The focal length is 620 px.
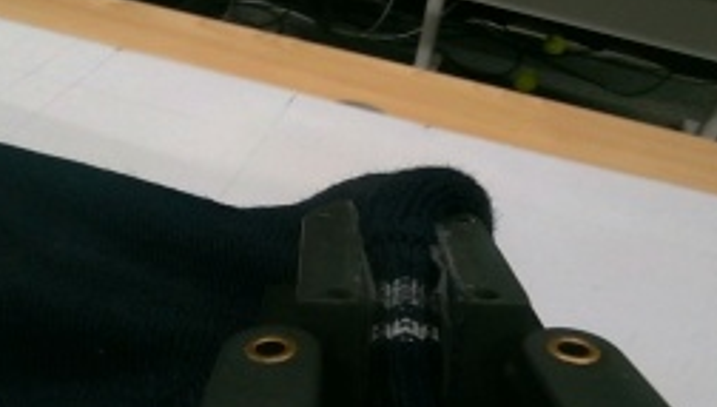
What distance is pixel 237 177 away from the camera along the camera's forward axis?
0.304 meters

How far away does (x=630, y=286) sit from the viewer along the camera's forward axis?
0.274 metres

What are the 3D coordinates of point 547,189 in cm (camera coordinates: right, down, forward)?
(9.7, -0.7, 32.2)

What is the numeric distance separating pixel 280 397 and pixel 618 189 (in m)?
0.303

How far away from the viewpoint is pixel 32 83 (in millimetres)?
348

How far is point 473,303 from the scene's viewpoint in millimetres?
79

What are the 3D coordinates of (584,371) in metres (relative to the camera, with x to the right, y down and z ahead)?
(0.025, 0.018, 0.067)

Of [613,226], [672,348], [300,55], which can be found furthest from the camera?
[300,55]

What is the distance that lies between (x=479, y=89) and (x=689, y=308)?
212mm

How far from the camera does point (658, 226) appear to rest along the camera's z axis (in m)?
0.307

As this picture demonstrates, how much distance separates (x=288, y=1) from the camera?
6.039 feet

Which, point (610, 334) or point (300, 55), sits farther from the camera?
point (300, 55)

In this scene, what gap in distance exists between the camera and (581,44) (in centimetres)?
191.5

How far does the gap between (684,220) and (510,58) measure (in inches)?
66.60

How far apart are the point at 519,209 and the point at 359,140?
0.301ft

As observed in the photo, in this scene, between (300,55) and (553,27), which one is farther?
(553,27)

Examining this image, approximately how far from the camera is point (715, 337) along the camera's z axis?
0.256m

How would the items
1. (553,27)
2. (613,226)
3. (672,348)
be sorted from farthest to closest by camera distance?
1. (553,27)
2. (613,226)
3. (672,348)

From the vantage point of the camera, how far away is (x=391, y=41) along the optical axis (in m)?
1.822

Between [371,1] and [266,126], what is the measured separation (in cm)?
150.7

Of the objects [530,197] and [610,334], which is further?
[530,197]

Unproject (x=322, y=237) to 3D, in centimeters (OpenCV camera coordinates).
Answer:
(-0.6, 0.5, 9.6)

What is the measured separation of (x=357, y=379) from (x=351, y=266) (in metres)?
0.016
